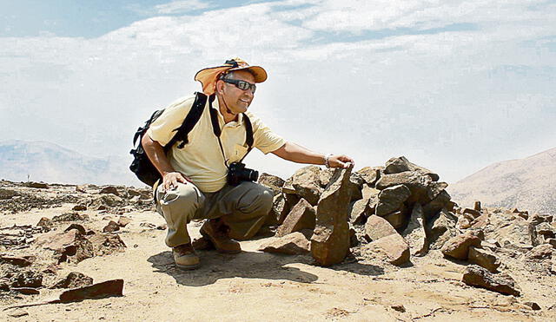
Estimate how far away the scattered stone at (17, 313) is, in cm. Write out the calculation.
Edge pixels: (7, 315), (27, 311)
Actual span ≈ 11.7 cm
Span in pixels = sqrt((27 - 7)^2 + (315 - 311)^2) = 20 px
Focal length ≈ 530 px
Distance from the camera = focal length * actual span / span in pixels = 530 * 11.7 / 20 = 310.1 cm
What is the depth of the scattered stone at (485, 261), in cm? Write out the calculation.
Edge pixels: (468, 252), (499, 264)
Actual span ≈ 28.4 cm
Span in pixels = sqrt((499 - 468)^2 + (264 - 252)^2) = 33 px
Distance from the camera = focal length * actual span / span in pixels = 530 * 28.4 / 33 = 456.1 cm
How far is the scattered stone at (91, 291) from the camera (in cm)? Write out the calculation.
Edge pixels: (59, 295), (123, 287)
Actual span ≈ 40.5 cm
Span in pixels = sqrt((123 - 59)^2 + (295 - 287)^2) = 64 px
Distance from the camera = focal length * actual span / span in pixels = 530 * 40.5 / 64 = 335.4 cm
